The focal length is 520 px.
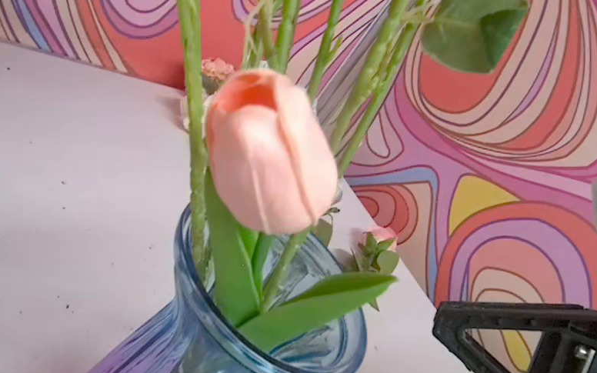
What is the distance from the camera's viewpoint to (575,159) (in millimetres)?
789

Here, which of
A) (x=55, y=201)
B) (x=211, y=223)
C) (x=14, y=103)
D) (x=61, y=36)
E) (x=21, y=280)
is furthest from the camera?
(x=61, y=36)

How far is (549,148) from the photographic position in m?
0.812

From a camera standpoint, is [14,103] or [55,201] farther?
[14,103]

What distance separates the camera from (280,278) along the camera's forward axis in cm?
18.7

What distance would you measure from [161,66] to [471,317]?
64.2cm

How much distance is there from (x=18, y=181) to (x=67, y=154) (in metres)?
0.078

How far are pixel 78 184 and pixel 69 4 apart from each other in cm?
27.3

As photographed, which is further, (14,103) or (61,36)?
(61,36)

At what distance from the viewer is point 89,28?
696 millimetres

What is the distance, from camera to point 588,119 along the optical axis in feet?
2.576

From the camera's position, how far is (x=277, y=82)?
0.127 meters

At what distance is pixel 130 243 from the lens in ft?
1.649

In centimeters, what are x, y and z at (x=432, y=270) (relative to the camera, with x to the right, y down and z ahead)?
(21.8, 13.7, 90.4)

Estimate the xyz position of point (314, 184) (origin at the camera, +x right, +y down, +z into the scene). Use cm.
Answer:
(0.3, 0.0, 13.5)

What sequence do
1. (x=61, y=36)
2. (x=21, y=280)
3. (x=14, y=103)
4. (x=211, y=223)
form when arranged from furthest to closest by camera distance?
(x=61, y=36), (x=14, y=103), (x=21, y=280), (x=211, y=223)

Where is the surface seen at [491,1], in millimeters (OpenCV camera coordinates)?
(74, -67, 227)

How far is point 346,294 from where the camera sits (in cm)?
18.1

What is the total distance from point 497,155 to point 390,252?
0.228 metres

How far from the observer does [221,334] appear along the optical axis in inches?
7.28

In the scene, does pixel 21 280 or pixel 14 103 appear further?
pixel 14 103

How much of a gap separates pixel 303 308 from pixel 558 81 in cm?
74.5

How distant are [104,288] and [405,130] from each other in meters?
0.656
